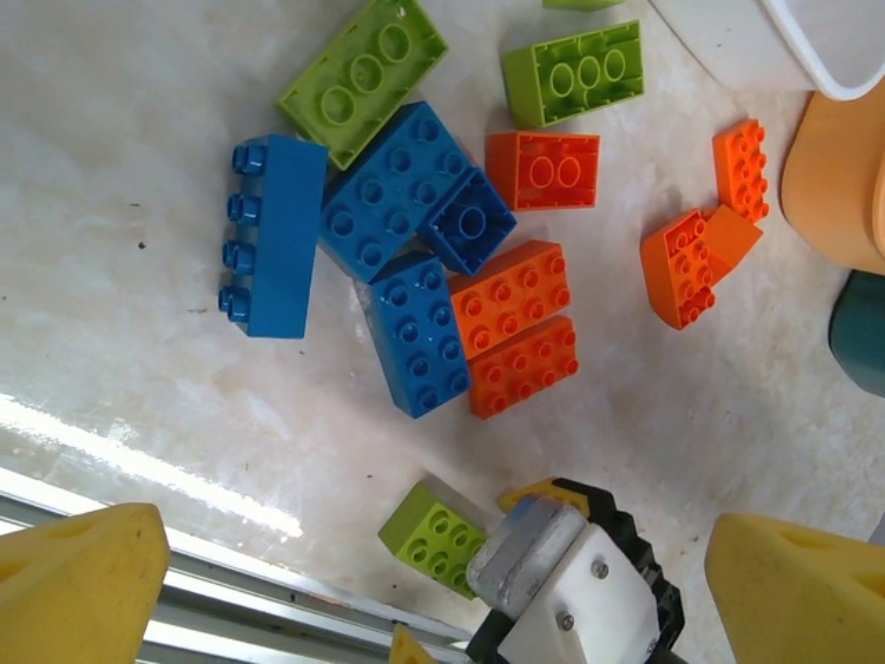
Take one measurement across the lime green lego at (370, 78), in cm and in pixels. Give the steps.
Actual size: about 3.1 cm
Opposite edges: (331, 43), (399, 104)
Apparent size = sqrt((399 - 331)^2 + (104 - 43)^2) = 91 px
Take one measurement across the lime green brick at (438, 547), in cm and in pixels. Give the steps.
Actual size: about 3.2 cm
Opposite edges: (420, 572), (461, 518)
Apparent size = sqrt((461 - 420)^2 + (572 - 518)^2) = 68 px
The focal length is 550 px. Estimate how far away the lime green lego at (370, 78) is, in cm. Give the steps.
Distance from the camera = focal length * actual size / apparent size = 550 * 3.1 / 91 = 18.7 cm
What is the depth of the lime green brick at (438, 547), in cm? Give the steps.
Distance from the camera = focal length * actual size / apparent size = 550 * 3.2 / 68 = 25.9 cm
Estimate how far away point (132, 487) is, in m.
0.198
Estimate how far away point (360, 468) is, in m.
0.248
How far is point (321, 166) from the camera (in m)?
0.174
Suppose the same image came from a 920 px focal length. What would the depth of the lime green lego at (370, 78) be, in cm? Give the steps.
Distance from the camera = focal length * actual size / apparent size = 920 * 3.1 / 91 = 31.3 cm
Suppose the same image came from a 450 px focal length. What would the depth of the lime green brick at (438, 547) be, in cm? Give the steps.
Distance from the camera = focal length * actual size / apparent size = 450 * 3.2 / 68 = 21.2 cm
